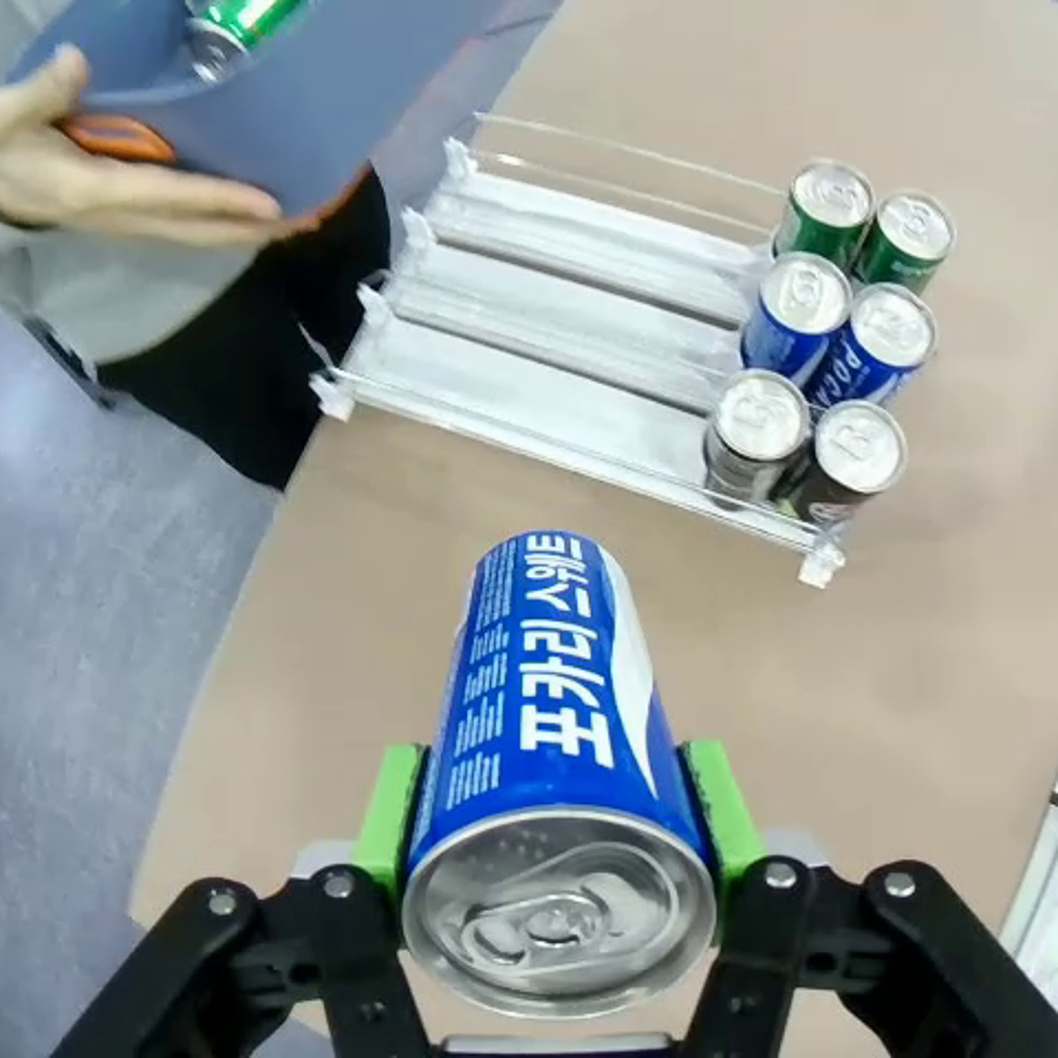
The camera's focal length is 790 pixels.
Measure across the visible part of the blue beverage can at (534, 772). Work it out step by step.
Physical size: about 4.2 cm
Endpoints: (430, 762), (686, 787)
Size in the image = sqrt((686 - 430)^2 + (787 - 762)^2) = 257 px
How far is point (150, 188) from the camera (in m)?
0.293
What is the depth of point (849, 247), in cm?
44.5
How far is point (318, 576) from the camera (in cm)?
54.1
